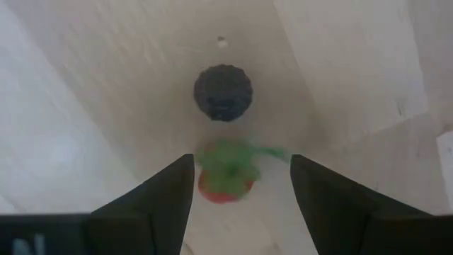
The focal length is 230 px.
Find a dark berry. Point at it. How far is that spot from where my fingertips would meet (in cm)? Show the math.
Where the fingertips would meet: pixel (248, 165), depth ~ 10.9 cm
Dark berry: pixel (223, 92), depth ~ 9.7 cm
Ahead = object depth - fingertip depth = 9.7 - 10.9 = -1.2 cm
Right of the fingertips ~ -1.2 cm
Down from the fingertips ~ -3.3 cm
Total distance = sqrt(ahead**2 + right**2 + down**2) = sqrt((-1.2)**2 + (-1.2)**2 + (-3.3)**2) = 3.7 cm
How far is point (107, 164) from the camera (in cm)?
11.6
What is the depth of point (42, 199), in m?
0.123
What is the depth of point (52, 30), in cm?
10.0
